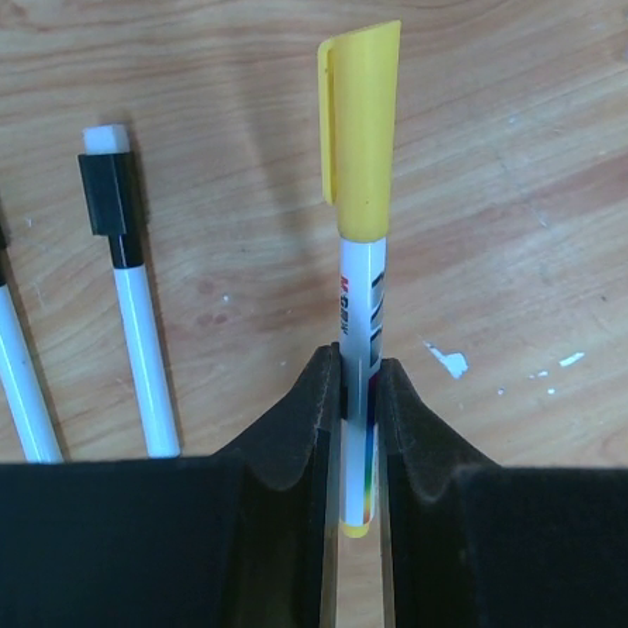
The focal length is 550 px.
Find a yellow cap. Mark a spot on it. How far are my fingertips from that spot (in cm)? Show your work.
Where the fingertips would meet: at (360, 363), depth ~ 14.9 cm
Yellow cap: at (356, 61), depth ~ 9.5 cm
Forward = object depth - fingertip depth = 9.5 - 14.9 = -5.4 cm
Right of the fingertips ~ 0.0 cm
Down from the fingertips ~ -5.9 cm
Straight-line distance = sqrt(forward**2 + right**2 + down**2) = sqrt((-5.4)**2 + 0.0**2 + (-5.9)**2) = 8.0 cm
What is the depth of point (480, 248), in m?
0.177
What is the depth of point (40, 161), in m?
0.162
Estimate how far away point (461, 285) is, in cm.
18.0
